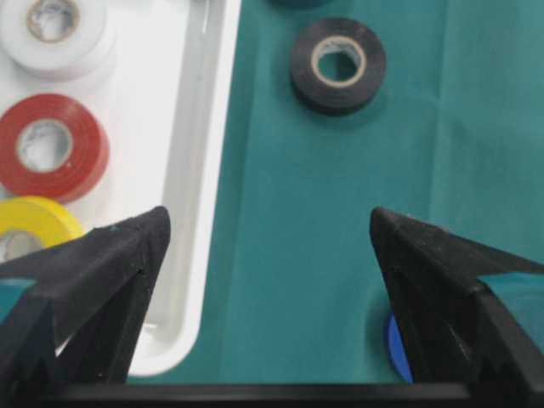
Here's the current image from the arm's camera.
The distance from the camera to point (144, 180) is 0.376m.
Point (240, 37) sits 0.398m from the camera.
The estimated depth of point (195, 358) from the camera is 0.355m.
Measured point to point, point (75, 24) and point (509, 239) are 0.333m apart.
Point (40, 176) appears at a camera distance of 0.354m.
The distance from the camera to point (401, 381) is 0.352m.
